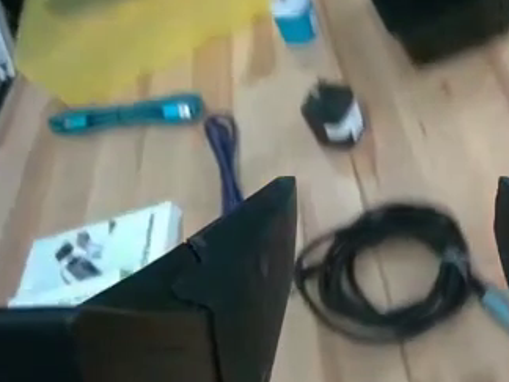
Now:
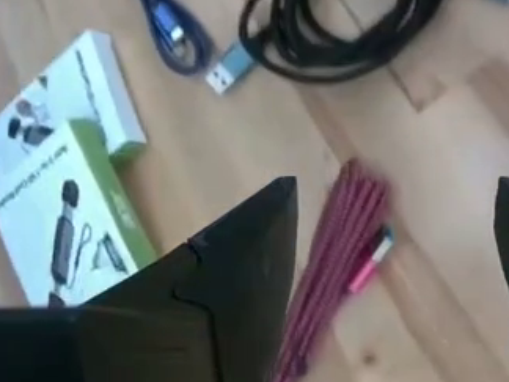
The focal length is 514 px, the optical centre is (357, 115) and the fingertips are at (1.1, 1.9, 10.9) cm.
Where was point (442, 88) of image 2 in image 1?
[439, 380]
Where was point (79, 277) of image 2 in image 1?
out of view
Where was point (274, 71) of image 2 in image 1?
[308, 304]
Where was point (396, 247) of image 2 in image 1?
out of view
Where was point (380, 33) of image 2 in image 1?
[407, 316]
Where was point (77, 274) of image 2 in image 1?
out of view
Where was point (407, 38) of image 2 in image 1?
[425, 327]
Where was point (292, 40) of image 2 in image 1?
[333, 287]
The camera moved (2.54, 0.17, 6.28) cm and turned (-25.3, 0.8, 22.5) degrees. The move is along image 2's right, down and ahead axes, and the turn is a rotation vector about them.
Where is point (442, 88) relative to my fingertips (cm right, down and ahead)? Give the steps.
Match in image 1: (439, 380)
Lens distortion: small, but the point shifts too little to triangulate reliably
Depth by eye ~ 22.2 cm
Right of the camera = (x - centre x) * depth / focal length = (442 - 357) * 22.2 / 514 = 3.7 cm
Down from the camera = (y - centre y) * depth / focal length = (88 - 115) * 22.2 / 514 = -1.2 cm
From the fingertips = (right, down, depth) - fingertips = (3.7, -1.2, 22.2) - (1.1, 1.9, 10.9) = (2.6, -3.1, 11.3) cm
Is that point where the fingertips would close? no
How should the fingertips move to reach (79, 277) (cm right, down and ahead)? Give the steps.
Match in image 1: out of view, so can't triangulate
Depth by eye ~ 27.1 cm
Right of the camera ~ -14.8 cm
Down from the camera ~ 8.6 cm
From the fingertips = (right, down, depth) - fingertips = (-14.8, 8.6, 27.1) - (1.1, 1.9, 10.9) = (-15.9, 6.7, 16.2) cm
Is that point where the fingertips would close? no
